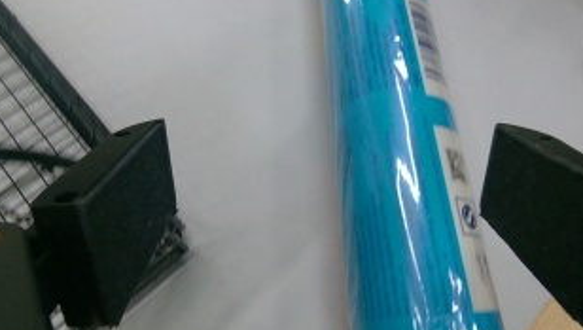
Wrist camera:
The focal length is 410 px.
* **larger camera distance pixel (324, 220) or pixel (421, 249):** pixel (324, 220)
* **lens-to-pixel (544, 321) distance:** 19.6 centimeters
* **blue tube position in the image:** (411, 164)
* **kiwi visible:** false
